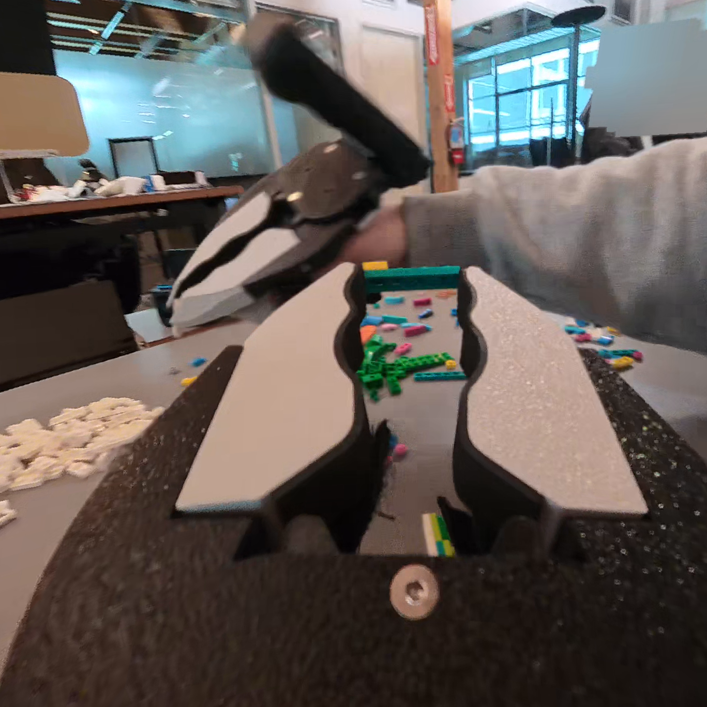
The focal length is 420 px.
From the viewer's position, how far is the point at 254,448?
0.250 ft

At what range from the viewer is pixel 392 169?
238 millimetres

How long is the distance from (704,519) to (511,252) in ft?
0.700

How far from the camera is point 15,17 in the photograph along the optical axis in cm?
116.5

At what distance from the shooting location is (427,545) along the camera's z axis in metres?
0.199

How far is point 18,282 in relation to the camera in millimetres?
1579

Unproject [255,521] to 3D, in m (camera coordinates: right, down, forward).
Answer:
(-0.014, 0.024, 0.068)

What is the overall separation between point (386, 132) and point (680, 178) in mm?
165

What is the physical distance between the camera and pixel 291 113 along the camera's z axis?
14.921ft

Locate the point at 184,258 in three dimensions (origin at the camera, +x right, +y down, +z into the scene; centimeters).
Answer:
(-21.5, -13.2, 56.8)

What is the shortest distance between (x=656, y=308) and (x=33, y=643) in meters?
0.271

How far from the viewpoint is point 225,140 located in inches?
149.41

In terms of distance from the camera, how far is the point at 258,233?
0.259 metres

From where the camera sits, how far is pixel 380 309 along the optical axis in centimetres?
54.0

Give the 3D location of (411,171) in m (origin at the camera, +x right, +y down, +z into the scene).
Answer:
(0.037, -0.116, 0.246)
